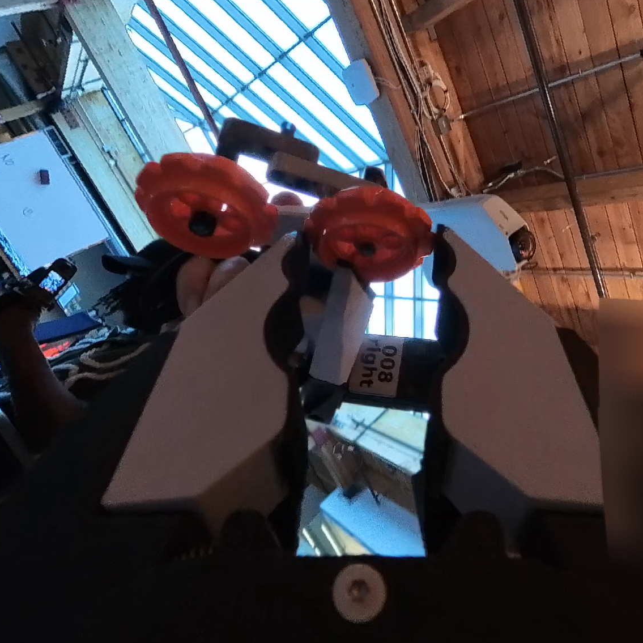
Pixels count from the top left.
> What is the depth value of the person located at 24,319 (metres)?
The depth at the person located at 24,319 is 1.024 meters.
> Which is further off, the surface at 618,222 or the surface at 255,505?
Out of the surface at 618,222 and the surface at 255,505, the one further from the camera is the surface at 618,222.
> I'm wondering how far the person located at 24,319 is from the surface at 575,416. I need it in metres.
The 3D distance between the surface at 575,416 and the person located at 24,319 comes to 1.146 meters.
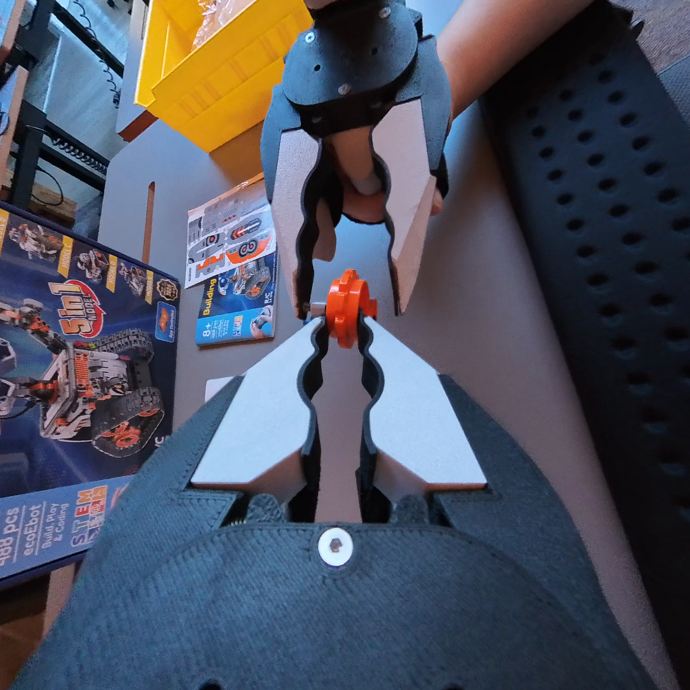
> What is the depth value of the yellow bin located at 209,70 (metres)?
The depth at the yellow bin located at 209,70 is 0.342 meters.
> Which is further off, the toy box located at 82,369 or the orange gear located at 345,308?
Out of the toy box located at 82,369 and the orange gear located at 345,308, the one further from the camera is the toy box.
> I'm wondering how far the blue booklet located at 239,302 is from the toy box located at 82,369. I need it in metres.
The 3D distance between the toy box located at 82,369 and the blue booklet located at 239,302 comes to 0.168 meters.
